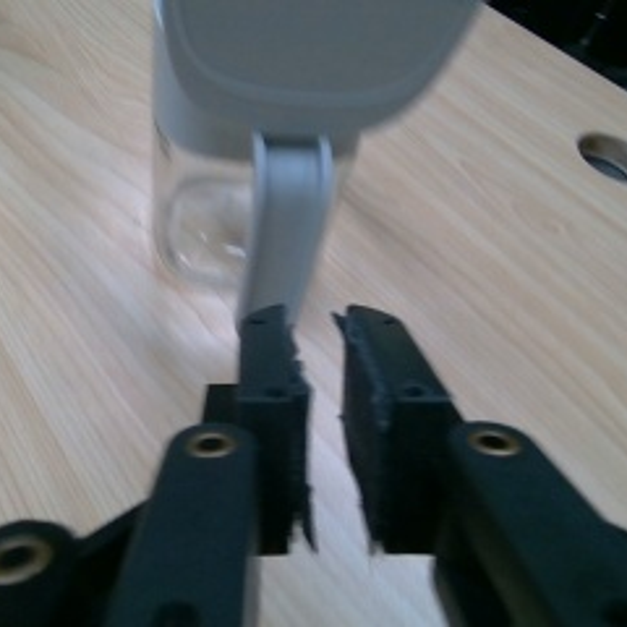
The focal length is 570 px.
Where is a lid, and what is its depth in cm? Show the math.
Pixel: (293, 66)
Edge pixels: (176, 67), (440, 67)
Span in pixels = 440 − 176 = 264 px
True span ≈ 7.1 cm
Depth = focal length × true span ÷ span in pixels = 570 × 7.1 ÷ 264 = 15.3 cm
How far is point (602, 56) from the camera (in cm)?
192.5
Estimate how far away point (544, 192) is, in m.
0.326
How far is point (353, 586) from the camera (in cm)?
18.1
